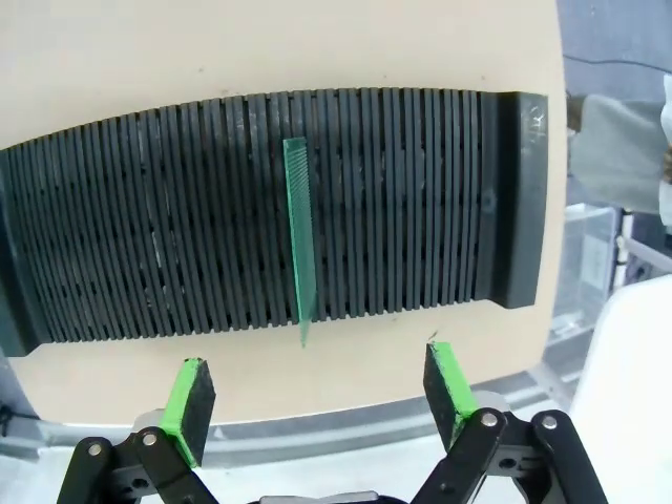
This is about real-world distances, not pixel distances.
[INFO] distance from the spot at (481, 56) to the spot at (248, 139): 20.6 centimetres
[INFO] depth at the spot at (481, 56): 27.5 centimetres
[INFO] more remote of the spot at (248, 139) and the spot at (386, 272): the spot at (386, 272)
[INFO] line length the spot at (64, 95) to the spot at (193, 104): 12.5 centimetres
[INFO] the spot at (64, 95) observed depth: 23.4 centimetres
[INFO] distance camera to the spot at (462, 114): 27.0 centimetres
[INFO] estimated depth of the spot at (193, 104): 24.0 centimetres
